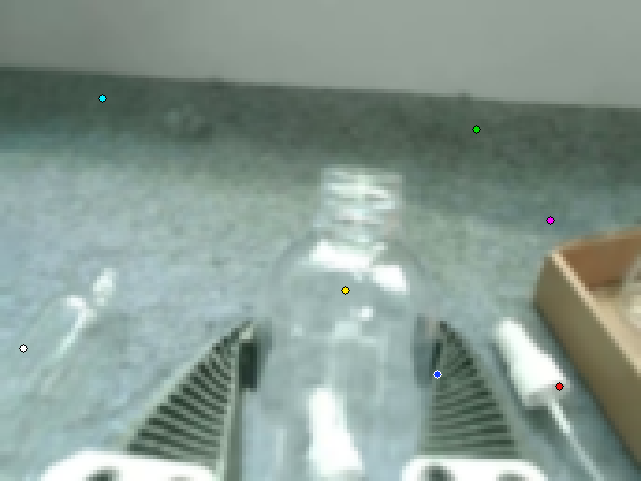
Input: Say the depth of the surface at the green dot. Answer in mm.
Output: 374 mm
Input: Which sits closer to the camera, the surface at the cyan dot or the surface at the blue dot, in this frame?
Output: the surface at the blue dot
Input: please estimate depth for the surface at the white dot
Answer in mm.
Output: 260 mm
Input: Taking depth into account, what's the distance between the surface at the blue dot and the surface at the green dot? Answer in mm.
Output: 298 mm
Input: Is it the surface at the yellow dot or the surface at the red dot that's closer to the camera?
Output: the surface at the yellow dot
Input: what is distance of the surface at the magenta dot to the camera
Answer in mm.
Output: 303 mm
